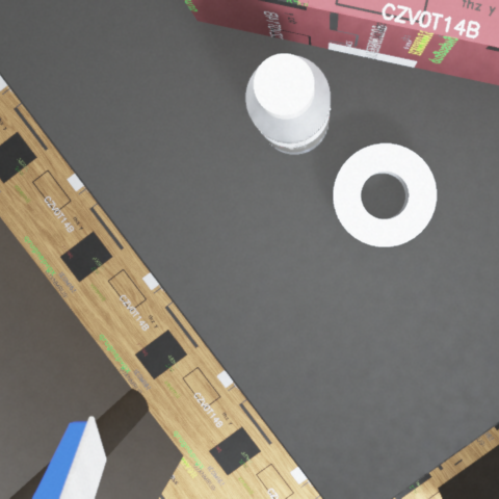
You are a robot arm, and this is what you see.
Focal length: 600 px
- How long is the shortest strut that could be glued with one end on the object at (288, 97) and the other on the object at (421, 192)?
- 0.022 meters
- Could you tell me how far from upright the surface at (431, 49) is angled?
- 0 deg
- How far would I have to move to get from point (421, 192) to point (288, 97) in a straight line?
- 0.130 meters
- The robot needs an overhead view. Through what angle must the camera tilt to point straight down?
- 8 deg
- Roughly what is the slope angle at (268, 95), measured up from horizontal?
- 0 deg
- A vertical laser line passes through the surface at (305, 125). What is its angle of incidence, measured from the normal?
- 64 deg
